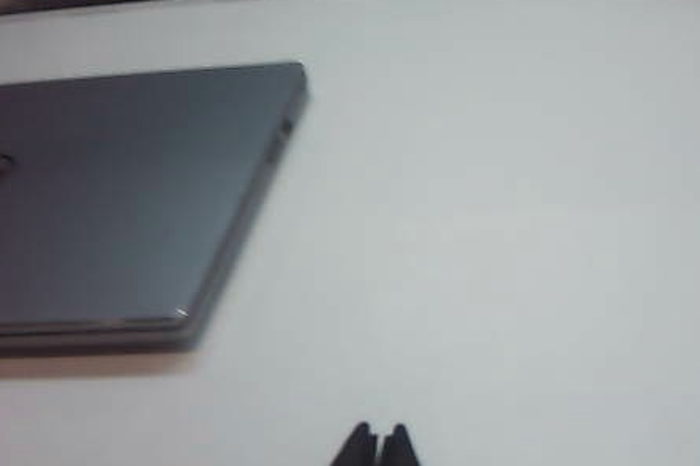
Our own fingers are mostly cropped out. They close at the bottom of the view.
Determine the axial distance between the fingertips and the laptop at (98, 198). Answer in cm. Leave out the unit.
24.1
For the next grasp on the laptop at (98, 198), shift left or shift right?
left
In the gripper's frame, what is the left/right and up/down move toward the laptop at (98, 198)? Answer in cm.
left: 17.4 and down: 11.9
